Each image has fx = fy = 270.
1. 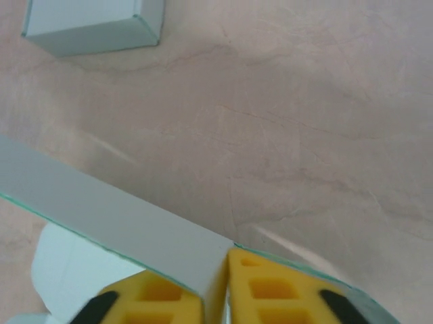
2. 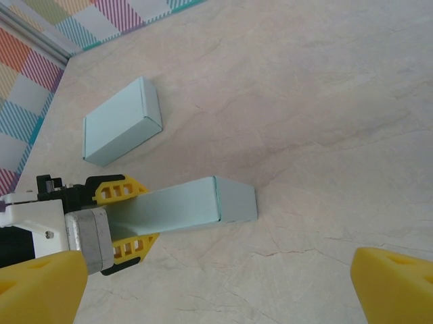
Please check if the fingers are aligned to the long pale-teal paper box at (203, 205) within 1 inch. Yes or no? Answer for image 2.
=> No
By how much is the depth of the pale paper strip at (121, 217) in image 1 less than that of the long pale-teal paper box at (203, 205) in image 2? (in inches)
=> 6.1 inches
